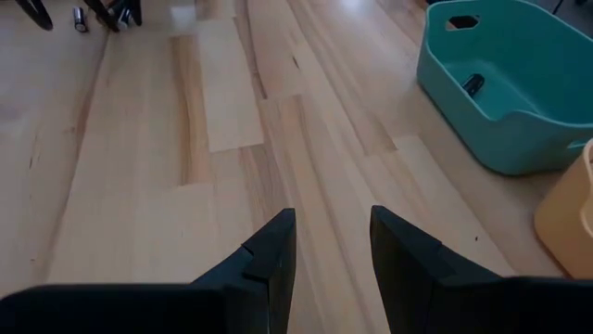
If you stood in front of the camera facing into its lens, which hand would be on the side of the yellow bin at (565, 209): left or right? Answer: Left
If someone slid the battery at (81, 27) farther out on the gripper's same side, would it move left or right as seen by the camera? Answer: Left
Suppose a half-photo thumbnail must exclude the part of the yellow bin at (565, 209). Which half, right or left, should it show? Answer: Left
